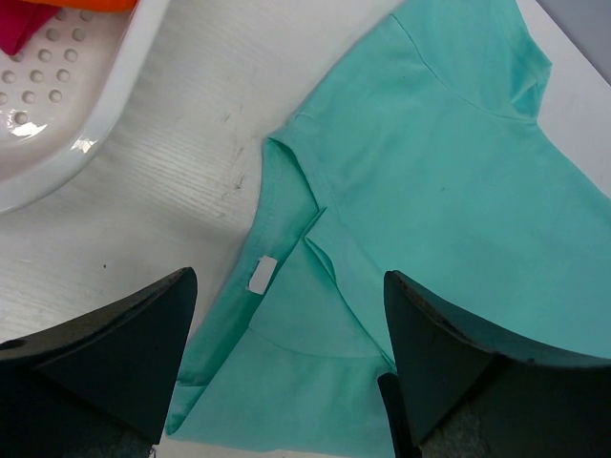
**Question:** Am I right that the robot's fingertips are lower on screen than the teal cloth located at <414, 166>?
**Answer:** yes

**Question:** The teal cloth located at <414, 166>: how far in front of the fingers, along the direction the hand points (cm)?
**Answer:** 15.8

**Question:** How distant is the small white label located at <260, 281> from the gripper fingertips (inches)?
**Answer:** 4.5

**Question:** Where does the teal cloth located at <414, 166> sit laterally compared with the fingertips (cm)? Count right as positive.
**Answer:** 9.4

